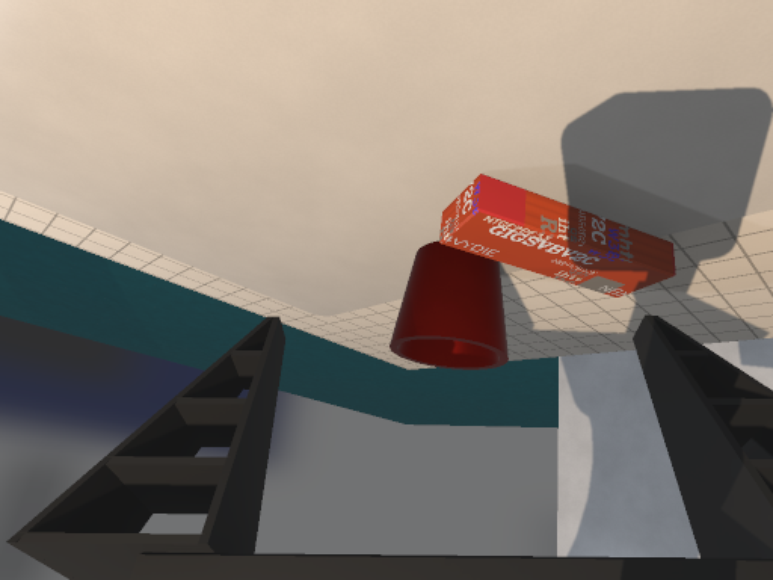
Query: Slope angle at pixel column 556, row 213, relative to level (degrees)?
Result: 90
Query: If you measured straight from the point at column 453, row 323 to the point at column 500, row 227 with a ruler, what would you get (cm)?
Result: 4.7
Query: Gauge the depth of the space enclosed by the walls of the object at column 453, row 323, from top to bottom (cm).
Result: 4.5
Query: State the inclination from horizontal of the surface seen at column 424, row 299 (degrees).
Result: 82
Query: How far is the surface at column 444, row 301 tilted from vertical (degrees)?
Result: 8
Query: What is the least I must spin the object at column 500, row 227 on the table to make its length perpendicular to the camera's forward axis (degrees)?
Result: 20
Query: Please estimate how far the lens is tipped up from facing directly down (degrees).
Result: 68
